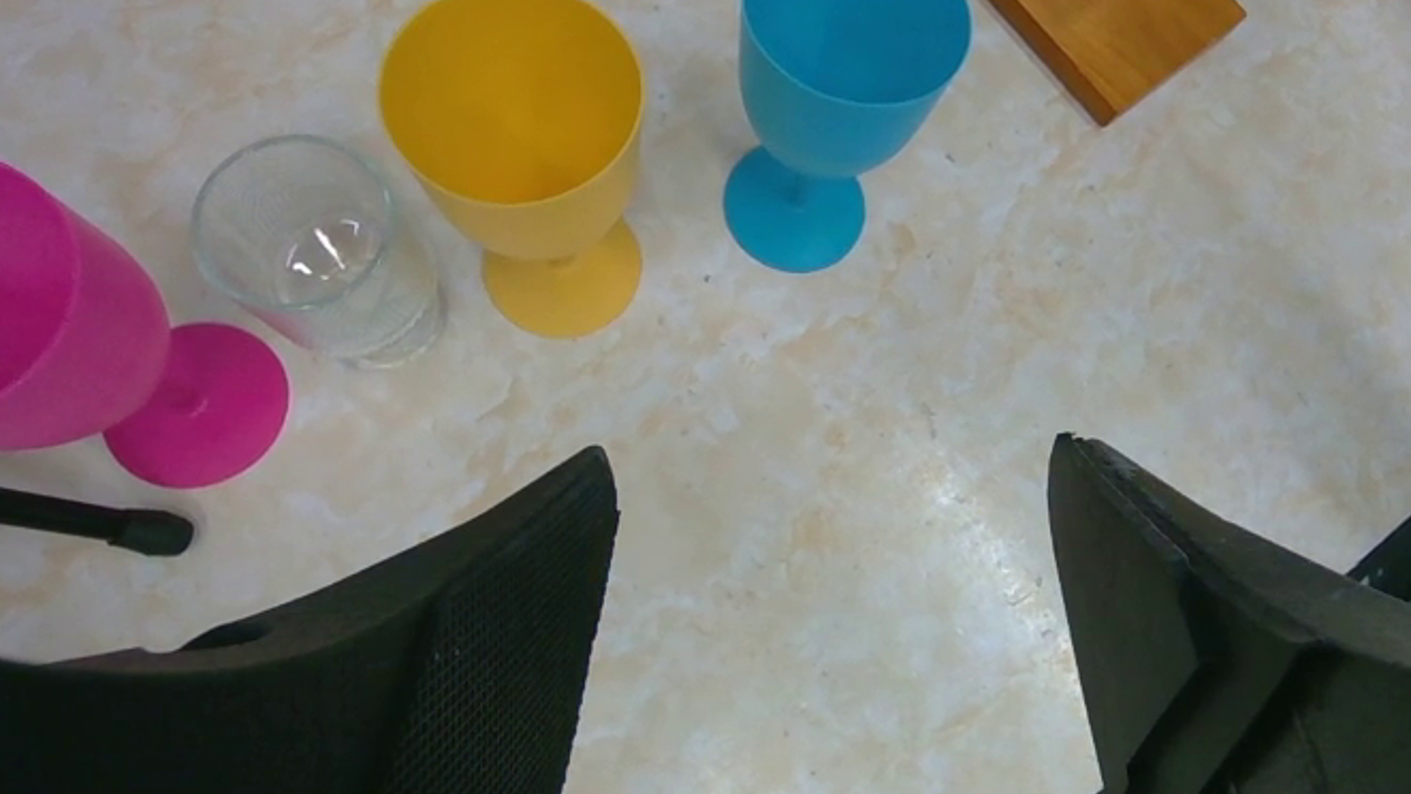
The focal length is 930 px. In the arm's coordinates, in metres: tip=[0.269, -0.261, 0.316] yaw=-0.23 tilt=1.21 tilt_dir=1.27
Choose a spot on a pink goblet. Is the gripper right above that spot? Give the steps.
Pink goblet: at (58, 363)
Going straight down, the gripper lands at: (730, 593)
Gap right in the picture ≈ -0.202 m
Gap up in the picture ≈ 0.048 m
Picture right, in the arm's axes = (cos(yaw), sin(yaw)) = (cos(-0.23), sin(-0.23)) = (0.974, -0.228)
Picture up, in the arm's axes = (-sin(yaw), cos(yaw)) = (0.228, 0.974)
Move = gap right × picture right + gap up × picture up = -0.202 × (0.974, -0.228) + 0.048 × (0.228, 0.974) = (-0.186, 0.093) m
New position = tip + move = (0.269, -0.261) + (-0.186, 0.093) = (0.083, -0.168) m
Length of the move = √((-0.186)² + 0.093²) = 0.208 m
Lined up (within 0.02 m)? 0.208 ≥ 0.02, so no
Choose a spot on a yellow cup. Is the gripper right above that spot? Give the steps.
Yellow cup: at (511, 67)
Going straight down, the gripper lands at: (730, 593)
Gap right in the picture ≈ -0.097 m
Gap up in the picture ≈ 0.177 m
Picture right, in the arm's axes = (cos(yaw), sin(yaw)) = (cos(-0.23), sin(-0.23)) = (0.974, -0.228)
Picture up, in the arm's axes = (-sin(yaw), cos(yaw)) = (0.228, 0.974)
Move = gap right × picture right + gap up × picture up = -0.097 × (0.974, -0.228) + 0.177 × (0.228, 0.974) = (-0.054, 0.195) m
New position = tip + move = (0.269, -0.261) + (-0.054, 0.195) = (0.215, -0.066) m
Length of the move = √((-0.054)² + 0.195²) = 0.202 m
Lined up (within 0.02 m)? 0.202 ≥ 0.02, so no
